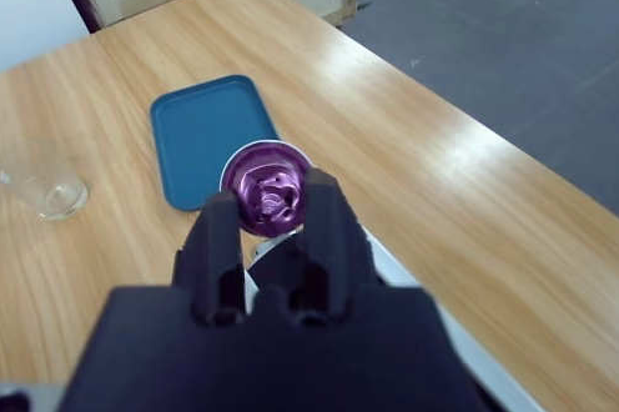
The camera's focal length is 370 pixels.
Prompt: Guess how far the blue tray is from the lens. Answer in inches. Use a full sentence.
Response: In this image, the depth of the blue tray is roughly 22 in.

